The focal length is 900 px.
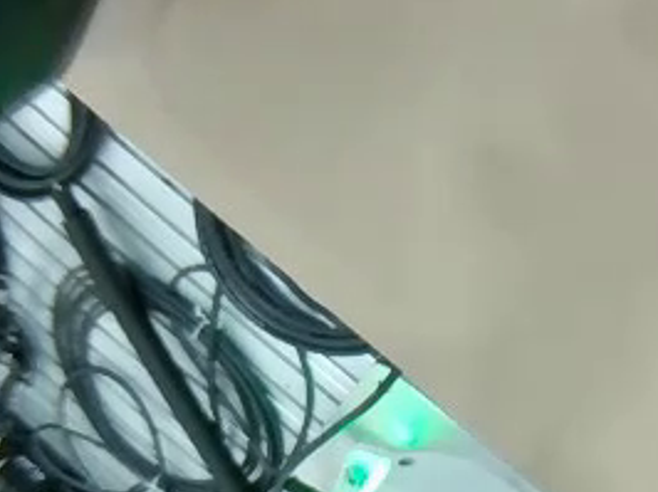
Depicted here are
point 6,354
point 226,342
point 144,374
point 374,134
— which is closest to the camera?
point 374,134

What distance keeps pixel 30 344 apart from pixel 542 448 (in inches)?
22.15

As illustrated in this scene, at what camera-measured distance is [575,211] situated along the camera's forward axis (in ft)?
0.957

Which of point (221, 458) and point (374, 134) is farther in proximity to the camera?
point (221, 458)

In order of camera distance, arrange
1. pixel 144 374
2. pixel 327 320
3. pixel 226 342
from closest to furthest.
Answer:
pixel 327 320, pixel 226 342, pixel 144 374

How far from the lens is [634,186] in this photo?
276 millimetres

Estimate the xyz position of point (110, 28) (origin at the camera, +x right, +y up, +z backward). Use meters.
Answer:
(-0.093, 0.092, -0.364)

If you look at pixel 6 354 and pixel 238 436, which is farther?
pixel 6 354

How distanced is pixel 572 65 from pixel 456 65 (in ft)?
0.131

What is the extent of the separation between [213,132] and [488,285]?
127mm

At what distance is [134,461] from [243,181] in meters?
0.484

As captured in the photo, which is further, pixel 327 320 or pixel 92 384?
pixel 92 384

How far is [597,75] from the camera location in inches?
10.49

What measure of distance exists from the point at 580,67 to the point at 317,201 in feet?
0.395

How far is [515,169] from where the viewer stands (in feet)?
0.975

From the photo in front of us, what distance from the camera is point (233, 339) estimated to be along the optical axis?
637 millimetres

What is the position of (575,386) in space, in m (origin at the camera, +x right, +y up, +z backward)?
(0.092, -0.052, -0.325)

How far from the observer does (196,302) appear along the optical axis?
0.637 metres

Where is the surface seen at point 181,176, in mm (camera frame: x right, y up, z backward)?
(-63, 30, -381)

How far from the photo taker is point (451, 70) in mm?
293

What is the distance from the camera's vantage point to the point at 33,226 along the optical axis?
0.706m

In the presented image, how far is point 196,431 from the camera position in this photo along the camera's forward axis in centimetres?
66.7

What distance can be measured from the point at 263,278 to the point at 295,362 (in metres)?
0.071
